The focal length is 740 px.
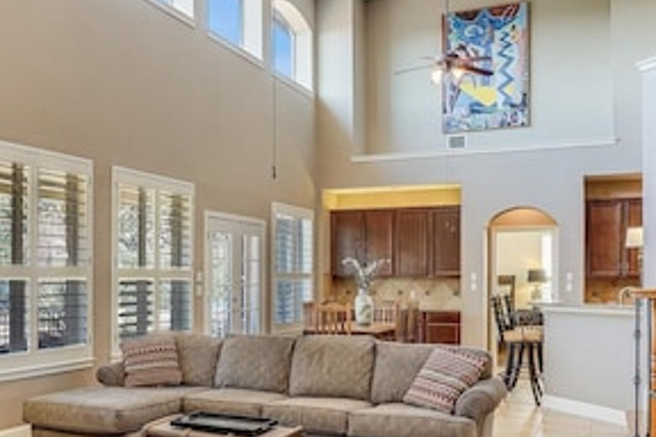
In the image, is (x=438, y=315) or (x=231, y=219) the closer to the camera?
(x=231, y=219)

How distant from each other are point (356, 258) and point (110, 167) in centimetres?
529

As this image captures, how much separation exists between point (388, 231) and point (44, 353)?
20.5ft

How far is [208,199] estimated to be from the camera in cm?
788

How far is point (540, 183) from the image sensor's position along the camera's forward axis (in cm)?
982

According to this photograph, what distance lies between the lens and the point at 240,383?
17.6ft

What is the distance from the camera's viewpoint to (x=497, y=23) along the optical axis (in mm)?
10776

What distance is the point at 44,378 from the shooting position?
5.40m

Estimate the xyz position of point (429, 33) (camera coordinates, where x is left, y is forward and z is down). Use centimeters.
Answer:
(-138, 1106, -261)

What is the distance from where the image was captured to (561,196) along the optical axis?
970 cm

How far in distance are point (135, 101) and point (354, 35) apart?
16.0 feet

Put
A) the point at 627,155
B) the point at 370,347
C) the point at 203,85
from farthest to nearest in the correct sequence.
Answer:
the point at 627,155 → the point at 203,85 → the point at 370,347

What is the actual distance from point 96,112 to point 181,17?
180 centimetres

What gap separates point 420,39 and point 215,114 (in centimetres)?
416

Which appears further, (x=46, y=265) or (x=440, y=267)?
(x=440, y=267)

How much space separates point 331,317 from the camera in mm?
8844

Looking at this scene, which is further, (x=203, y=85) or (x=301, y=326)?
(x=301, y=326)

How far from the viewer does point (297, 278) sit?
1007 centimetres

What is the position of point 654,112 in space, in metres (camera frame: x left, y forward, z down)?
(-2.70, 6.76, -0.87)

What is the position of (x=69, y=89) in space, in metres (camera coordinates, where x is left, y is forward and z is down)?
(2.09, 5.83, -1.03)

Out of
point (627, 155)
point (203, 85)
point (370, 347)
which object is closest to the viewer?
point (370, 347)

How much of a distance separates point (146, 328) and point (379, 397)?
268cm

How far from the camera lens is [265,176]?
30.2 ft
